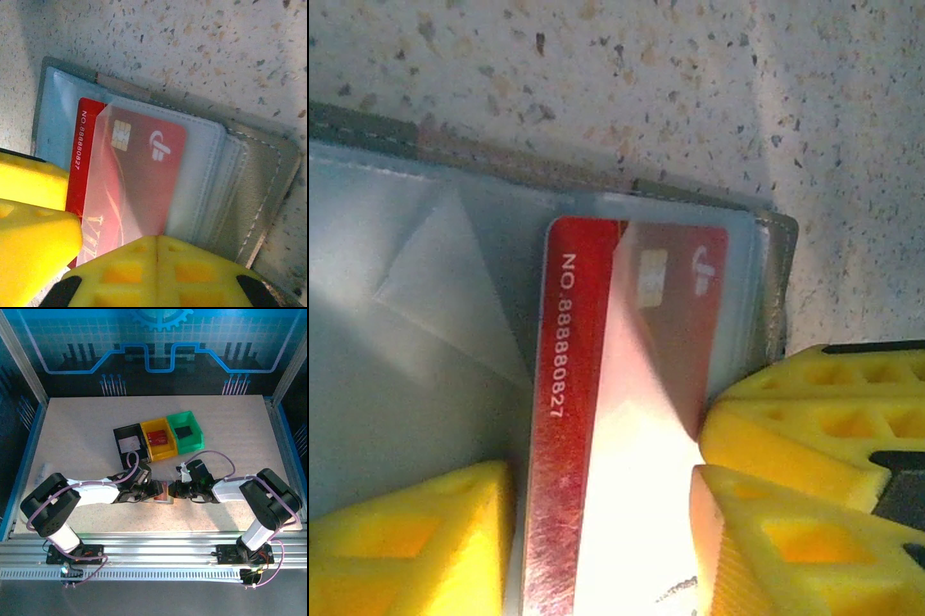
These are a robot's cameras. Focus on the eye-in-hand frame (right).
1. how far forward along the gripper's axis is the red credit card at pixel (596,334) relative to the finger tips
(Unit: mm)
10 mm
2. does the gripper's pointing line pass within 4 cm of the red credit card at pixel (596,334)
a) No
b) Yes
b) Yes
